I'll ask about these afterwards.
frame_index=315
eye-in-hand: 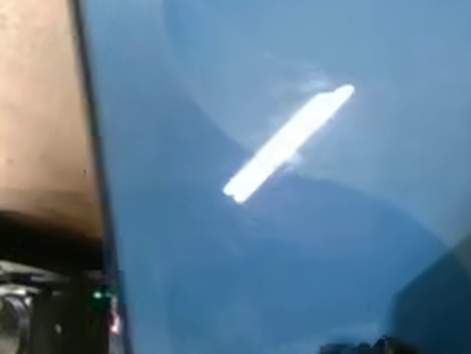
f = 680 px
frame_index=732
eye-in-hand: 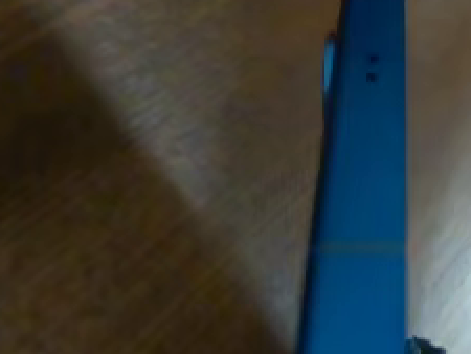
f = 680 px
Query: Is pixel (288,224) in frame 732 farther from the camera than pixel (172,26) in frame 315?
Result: yes
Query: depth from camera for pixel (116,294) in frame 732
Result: 12.5 cm
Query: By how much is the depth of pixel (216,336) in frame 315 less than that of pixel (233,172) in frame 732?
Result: 3.5 cm
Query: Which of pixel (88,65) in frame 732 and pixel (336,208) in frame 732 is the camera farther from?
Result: pixel (88,65) in frame 732
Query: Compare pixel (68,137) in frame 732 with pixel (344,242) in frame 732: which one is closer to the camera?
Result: pixel (344,242) in frame 732
